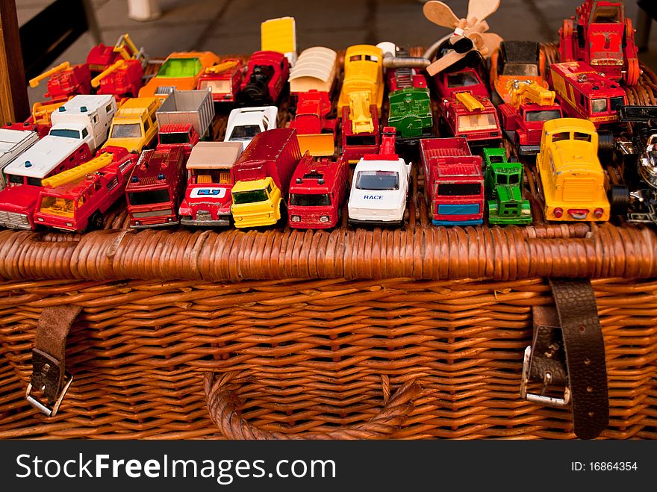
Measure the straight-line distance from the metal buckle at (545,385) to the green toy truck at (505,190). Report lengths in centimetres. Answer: 9.3 cm
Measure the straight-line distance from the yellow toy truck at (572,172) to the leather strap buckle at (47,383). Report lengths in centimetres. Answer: 26.5 cm
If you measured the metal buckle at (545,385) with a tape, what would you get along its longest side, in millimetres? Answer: 28 mm
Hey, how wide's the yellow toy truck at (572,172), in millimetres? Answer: 29 mm
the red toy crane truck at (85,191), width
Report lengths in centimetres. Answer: 3.2 cm
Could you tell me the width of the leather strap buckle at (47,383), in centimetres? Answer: 2.1 cm
